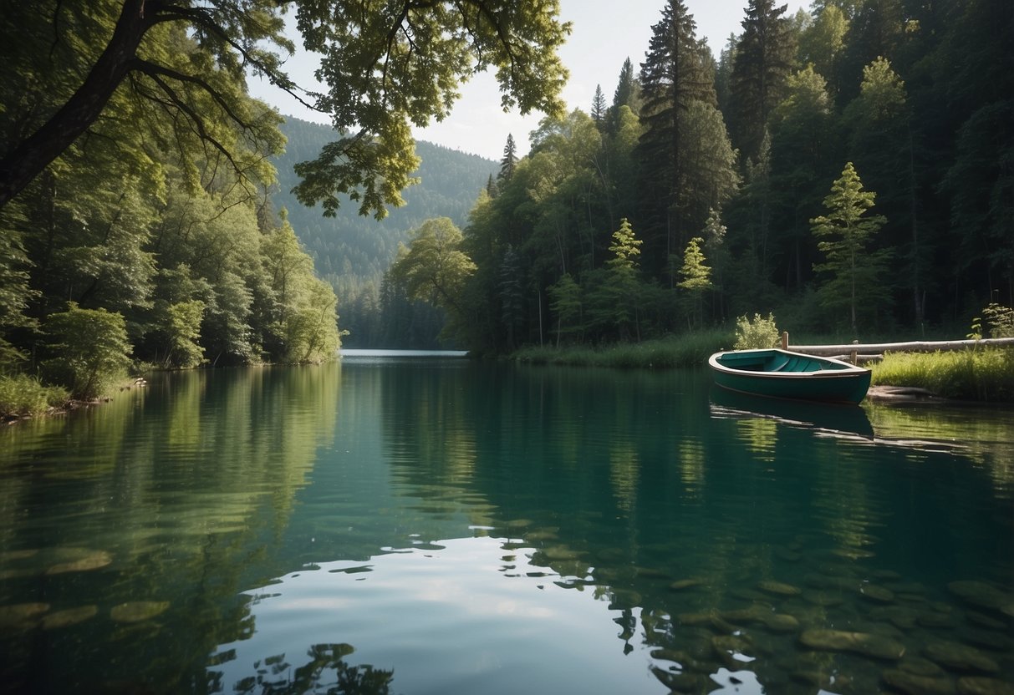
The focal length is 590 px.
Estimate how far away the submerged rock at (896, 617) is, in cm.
365.8
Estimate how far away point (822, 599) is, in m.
3.926
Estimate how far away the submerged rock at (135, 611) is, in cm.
368.0
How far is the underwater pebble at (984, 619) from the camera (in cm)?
358.4
